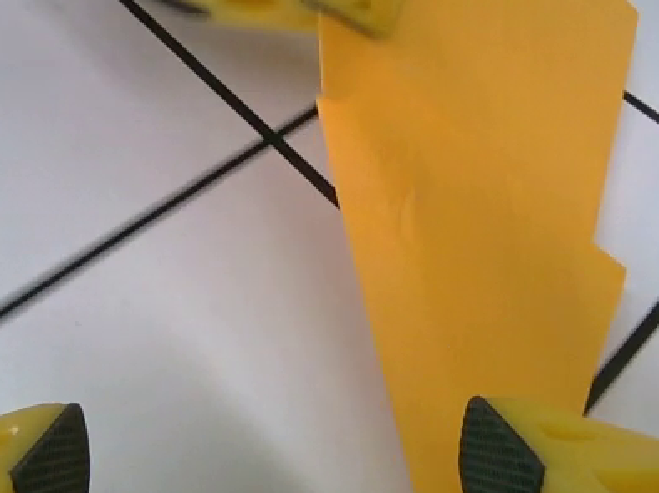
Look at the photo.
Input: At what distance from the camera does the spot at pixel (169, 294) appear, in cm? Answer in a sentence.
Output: The spot at pixel (169, 294) appears at a camera distance of 15.2 centimeters.
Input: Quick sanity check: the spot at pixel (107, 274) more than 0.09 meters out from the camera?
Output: Yes
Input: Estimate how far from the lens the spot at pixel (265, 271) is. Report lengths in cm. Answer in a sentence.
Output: The camera is separated from the spot at pixel (265, 271) by 16.0 centimeters.
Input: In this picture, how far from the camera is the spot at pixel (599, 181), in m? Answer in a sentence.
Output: Measured from the camera, the spot at pixel (599, 181) is 0.190 meters away.
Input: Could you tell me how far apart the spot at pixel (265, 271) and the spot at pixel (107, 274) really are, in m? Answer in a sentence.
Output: The vector from the spot at pixel (265, 271) to the spot at pixel (107, 274) has a length of 0.037 meters.
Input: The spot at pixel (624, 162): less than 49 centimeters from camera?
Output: Yes
